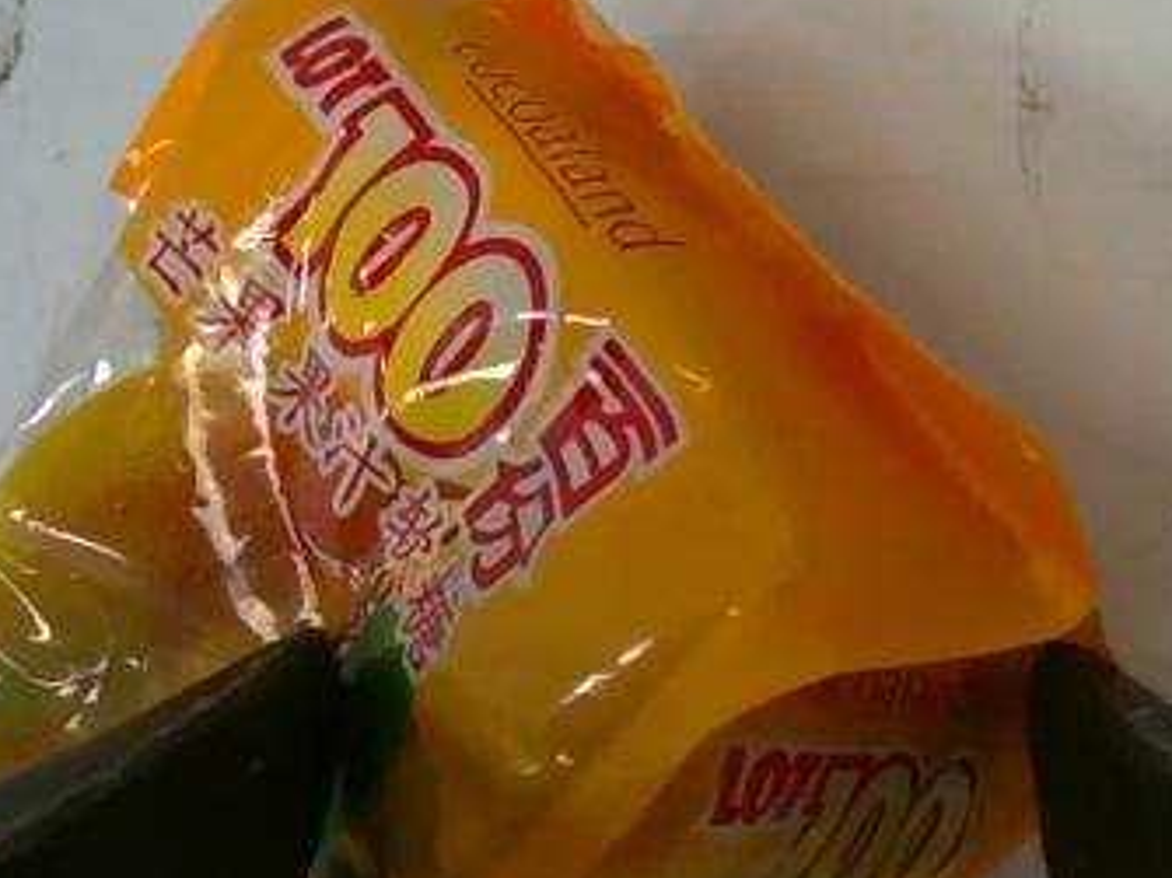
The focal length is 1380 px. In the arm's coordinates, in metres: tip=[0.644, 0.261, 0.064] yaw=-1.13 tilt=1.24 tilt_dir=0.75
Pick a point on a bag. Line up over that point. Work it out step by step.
Bag: at (456, 379)
Where the gripper would land: (685, 676)
Gap right in the image ≈ 0.007 m, after correcting for the viewing angle (in raw pixels, the point is left of the landing spot)
Gap up in the image ≈ 0.023 m
Image right, in the arm's axes = (cos(yaw), sin(yaw)) = (cos(-1.13), sin(-1.13)) = (0.427, -0.904)
Image up, in the arm's axes = (-sin(yaw), cos(yaw)) = (0.904, 0.427)
Move = gap right * image right + gap up * image up = 0.007 * (0.427, -0.904) + 0.023 * (0.904, 0.427) = (0.024, 0.003) m
Goal = tip + move = (0.644, 0.261) + (0.024, 0.003) = (0.668, 0.264) m
Length of the move = sqrt(0.024^2 + 0.003^2) = 0.024 m
Lined up already (within 0.02 m)? 0.024 >= 0.02, so no
